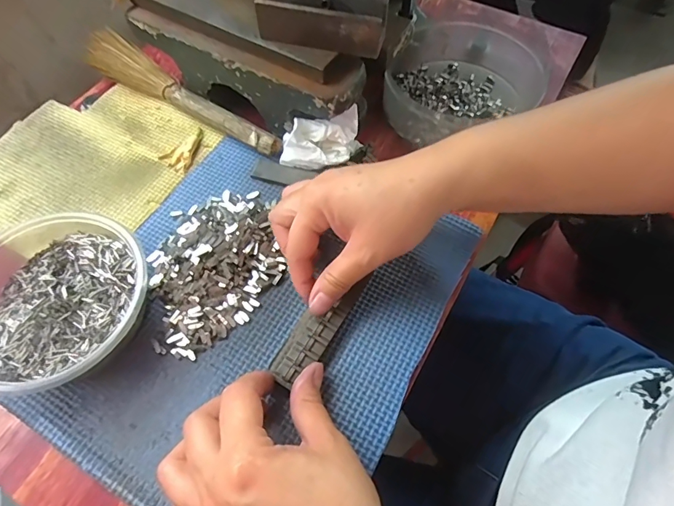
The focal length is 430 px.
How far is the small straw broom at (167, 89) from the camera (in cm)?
38.5
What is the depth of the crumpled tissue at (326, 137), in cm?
35.0
